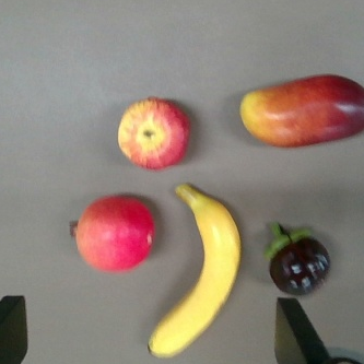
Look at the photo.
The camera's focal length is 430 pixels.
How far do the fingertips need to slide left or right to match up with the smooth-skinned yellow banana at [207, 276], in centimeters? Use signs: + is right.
+4.0
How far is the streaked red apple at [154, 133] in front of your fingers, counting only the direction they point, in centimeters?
23.6
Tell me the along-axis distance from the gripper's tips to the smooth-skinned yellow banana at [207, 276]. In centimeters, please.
26.6
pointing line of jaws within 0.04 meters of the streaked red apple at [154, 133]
no
